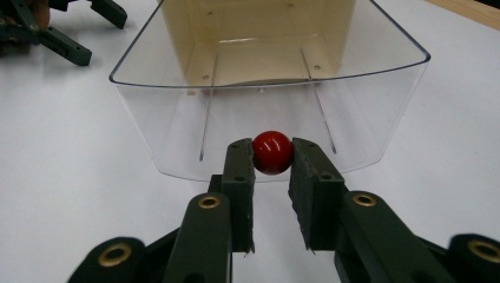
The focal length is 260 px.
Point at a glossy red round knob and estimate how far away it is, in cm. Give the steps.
Location: (271, 144)
Opposite edges: (272, 131), (272, 173)
Apparent span = 173 - 131 = 42 px
True span ≈ 1.6 cm
Distance = focal length · true span / apparent span = 260 · 1.6 / 42 = 9.9 cm
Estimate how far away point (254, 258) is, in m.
0.142
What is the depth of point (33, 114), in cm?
22.7
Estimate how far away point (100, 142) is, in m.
0.203
